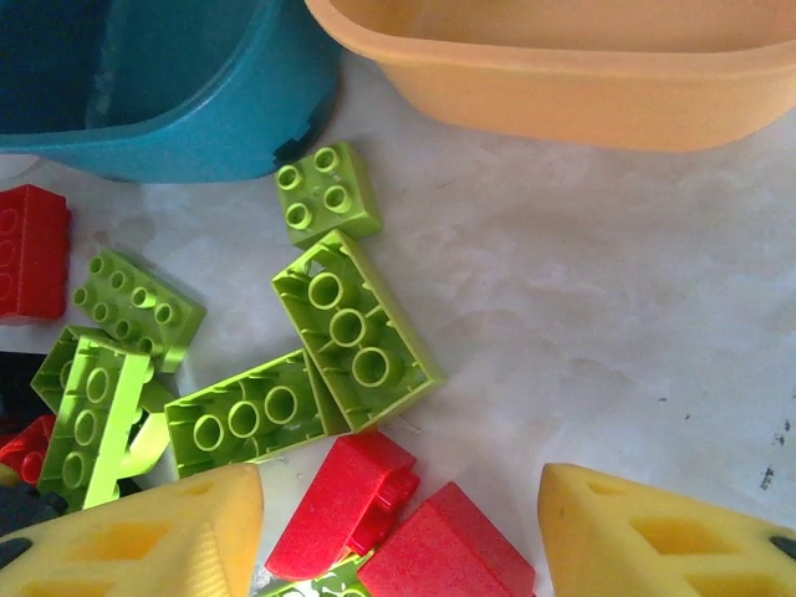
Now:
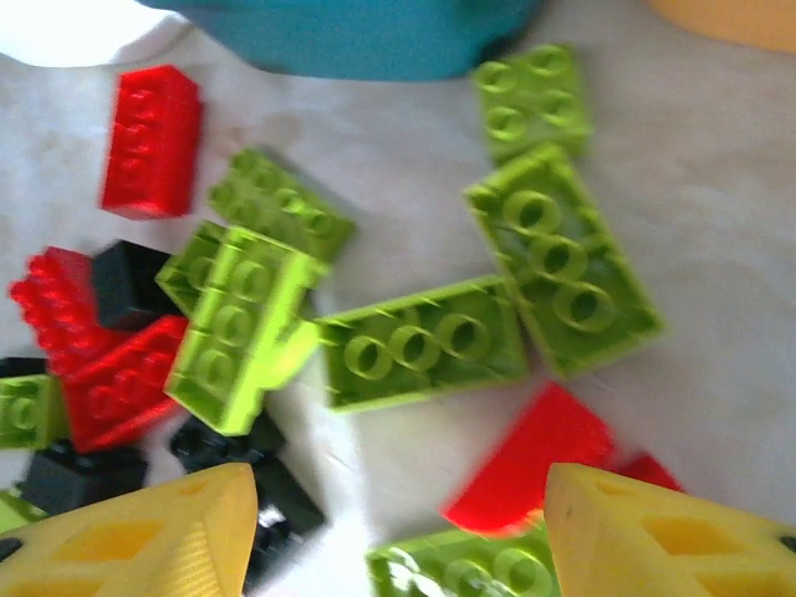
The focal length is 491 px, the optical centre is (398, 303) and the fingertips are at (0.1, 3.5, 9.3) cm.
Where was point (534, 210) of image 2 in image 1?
[331, 288]
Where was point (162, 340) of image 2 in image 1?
[38, 439]
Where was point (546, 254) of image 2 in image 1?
[341, 325]
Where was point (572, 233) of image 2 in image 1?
[362, 304]
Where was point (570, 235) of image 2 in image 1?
[358, 306]
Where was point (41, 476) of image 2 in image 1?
out of view
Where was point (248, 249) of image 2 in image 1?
[95, 354]
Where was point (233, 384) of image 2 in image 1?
[89, 482]
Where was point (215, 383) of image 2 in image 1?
[76, 481]
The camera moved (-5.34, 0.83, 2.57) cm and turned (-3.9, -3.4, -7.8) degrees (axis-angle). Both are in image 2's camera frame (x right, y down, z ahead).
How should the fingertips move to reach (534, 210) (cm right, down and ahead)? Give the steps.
In image 1: (331, 288)
Lens distortion: small
Corrected for the turn = (331, 288) rotated by (3.9, 3.4, 7.8) degrees = (365, 248)
Parallax in x = 365 − 534 = -169 px
Pixels from centre = 365 − 398 = -33 px
Depth = (focal length × move right − pixels from centre × move ahead) / parallax = (491 × (-5.34) − (-33) × 2.57) / (-169) = (-2621.94 − (-84.81)) / (-169) = -2537.13 / (-169) = 15.0 cm
Right of the camera = (x − centre x) × depth / focal length = (534 − 398) × 15.0 / 491 = 4.2 cm
Down from the camera = (y − centre y) × depth / focal length = (210 − 303) × 15.0 / 491 = -2.8 cm
From the fingertips = (right, down, depth) − fingertips = (4.2, -2.8, 15.0) − (0.1, 3.5, 9.3) = (4.1, -6.3, 5.7) cm
Between the fingers? no
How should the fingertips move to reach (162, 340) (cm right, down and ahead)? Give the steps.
In image 1: (38, 439)
Lens distortion: small
Corrected for the turn = (38, 439) rotated by (3.9, 3.4, 7.8) degrees = (73, 354)
Parallax in x = 73 − 162 = -89 px
Pixels from centre = 73 − 398 = -325 px
Depth = (focal length × move right − pixels from centre × move ahead) / parallax = (491 × (-5.34) − (-325) × 2.57) / (-89) = (-2621.94 − (-835.25)) / (-89) = -1786.69 / (-89) = 20.1 cm
Right of the camera = (x − centre x) × depth / focal length = (162 − 398) × 20.1 / 491 = -9.7 cm
Down from the camera = (y − centre y) × depth / focal length = (340 − 303) × 20.1 / 491 = 1.5 cm
From the fingertips = (right, down, depth) − fingertips = (-9.7, 1.5, 20.1) − (0.1, 3.5, 9.3) = (-9.8, -2.0, 10.8) cm
Between the fingers? no
